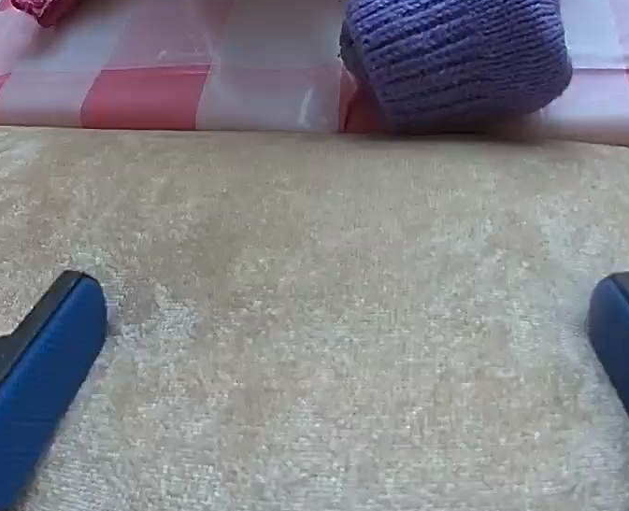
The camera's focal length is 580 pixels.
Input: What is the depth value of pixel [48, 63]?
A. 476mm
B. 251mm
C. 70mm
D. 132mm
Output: B
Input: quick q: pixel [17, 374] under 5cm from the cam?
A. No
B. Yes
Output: A
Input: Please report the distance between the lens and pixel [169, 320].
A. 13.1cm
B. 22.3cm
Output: A
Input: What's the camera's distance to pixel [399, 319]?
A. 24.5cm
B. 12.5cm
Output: B
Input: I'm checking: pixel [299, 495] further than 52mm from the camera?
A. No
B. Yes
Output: B
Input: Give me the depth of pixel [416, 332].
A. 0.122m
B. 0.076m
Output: A
